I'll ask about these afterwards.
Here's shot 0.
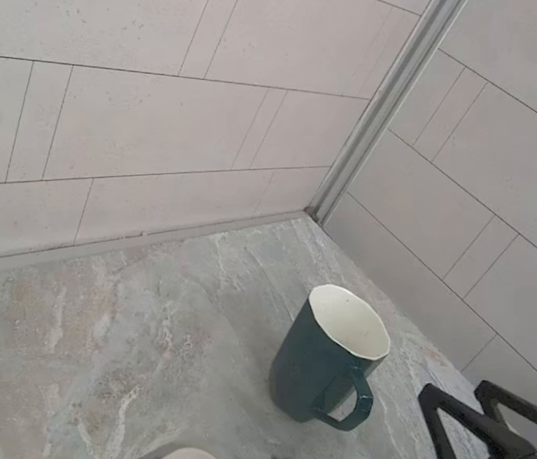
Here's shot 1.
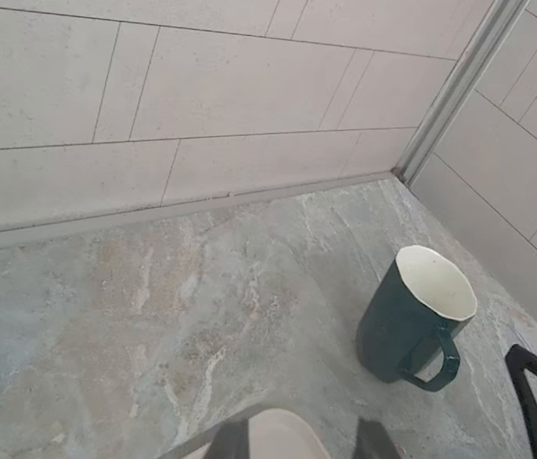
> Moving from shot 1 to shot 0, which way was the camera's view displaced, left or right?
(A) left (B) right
(B) right
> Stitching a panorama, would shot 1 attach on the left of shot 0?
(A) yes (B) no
(A) yes
